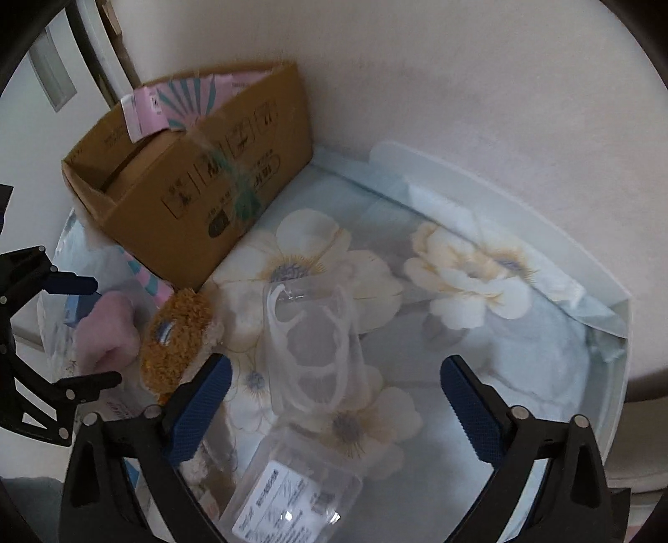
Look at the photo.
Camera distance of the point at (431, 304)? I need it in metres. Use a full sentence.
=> Looking through the camera, the point at (431, 304) is about 0.184 metres away.
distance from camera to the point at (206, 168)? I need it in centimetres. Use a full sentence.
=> The range from the camera to the point at (206, 168) is 13.7 centimetres.
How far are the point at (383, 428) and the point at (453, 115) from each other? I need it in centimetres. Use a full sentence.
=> A string stretched from the point at (383, 428) to the point at (453, 115) would measure 22.2 centimetres.
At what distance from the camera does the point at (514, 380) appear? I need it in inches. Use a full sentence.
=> The point at (514, 380) lies at roughly 6.1 inches from the camera.
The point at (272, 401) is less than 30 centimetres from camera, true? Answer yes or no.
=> yes
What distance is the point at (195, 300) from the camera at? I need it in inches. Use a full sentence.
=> From the lens, the point at (195, 300) is about 6.1 inches away.
